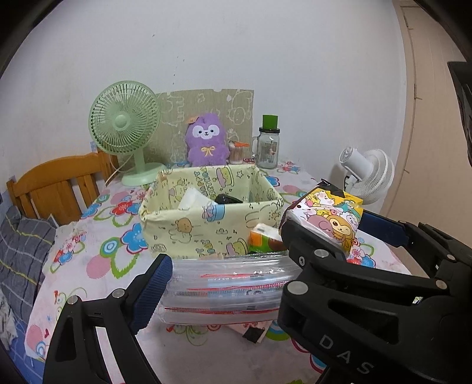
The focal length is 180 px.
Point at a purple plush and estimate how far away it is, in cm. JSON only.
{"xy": [206, 142], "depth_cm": 56.0}
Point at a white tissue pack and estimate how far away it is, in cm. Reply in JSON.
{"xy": [192, 199], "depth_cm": 32.5}
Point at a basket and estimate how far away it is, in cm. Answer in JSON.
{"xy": [189, 227], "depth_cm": 22.6}
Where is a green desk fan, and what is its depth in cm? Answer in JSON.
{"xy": [124, 124], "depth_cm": 37.2}
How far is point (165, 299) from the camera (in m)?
0.10
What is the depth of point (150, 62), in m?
0.45
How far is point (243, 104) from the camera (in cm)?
62.4
